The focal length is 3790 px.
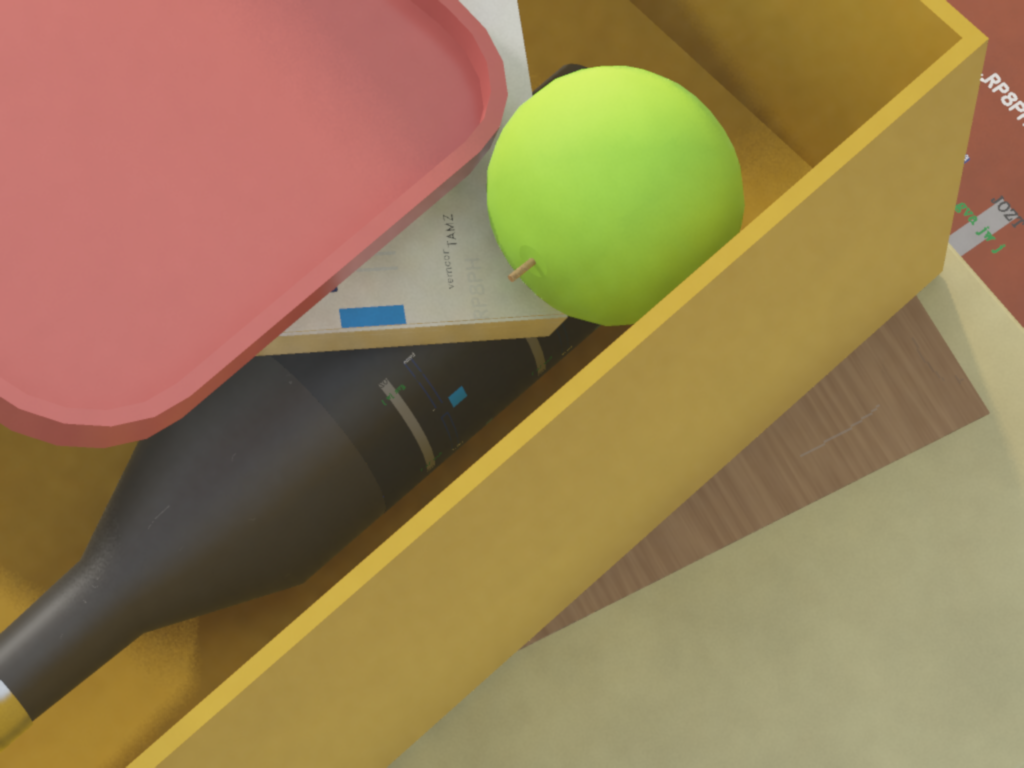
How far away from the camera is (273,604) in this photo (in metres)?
1.284

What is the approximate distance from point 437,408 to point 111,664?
14.3 centimetres

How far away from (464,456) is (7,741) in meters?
0.189

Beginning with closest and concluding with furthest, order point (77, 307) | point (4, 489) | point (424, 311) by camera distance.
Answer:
point (77, 307), point (424, 311), point (4, 489)

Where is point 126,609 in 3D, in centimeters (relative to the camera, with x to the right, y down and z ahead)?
(-12.5, 7.3, 123.1)

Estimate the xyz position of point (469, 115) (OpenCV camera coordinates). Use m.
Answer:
(-0.014, -0.087, 1.226)

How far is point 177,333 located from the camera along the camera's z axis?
3.755 ft

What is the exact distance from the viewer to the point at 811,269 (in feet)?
3.978

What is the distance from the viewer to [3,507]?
130.0cm

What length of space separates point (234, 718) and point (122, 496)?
0.152 meters

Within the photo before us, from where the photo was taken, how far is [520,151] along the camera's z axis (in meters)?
1.181

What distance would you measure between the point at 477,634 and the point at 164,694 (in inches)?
4.55

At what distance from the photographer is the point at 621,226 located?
116.6 cm

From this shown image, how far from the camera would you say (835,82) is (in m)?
1.277

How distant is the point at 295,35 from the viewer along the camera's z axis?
1.225 m

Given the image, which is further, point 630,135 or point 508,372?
point 508,372

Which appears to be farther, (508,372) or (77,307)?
(508,372)

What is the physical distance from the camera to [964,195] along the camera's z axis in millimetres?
2358

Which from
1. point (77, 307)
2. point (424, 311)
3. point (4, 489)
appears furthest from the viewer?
point (4, 489)

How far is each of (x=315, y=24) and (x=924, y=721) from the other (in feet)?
1.009

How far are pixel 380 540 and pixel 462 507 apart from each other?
171mm

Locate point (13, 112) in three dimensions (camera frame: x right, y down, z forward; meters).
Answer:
(-0.154, -0.084, 1.175)
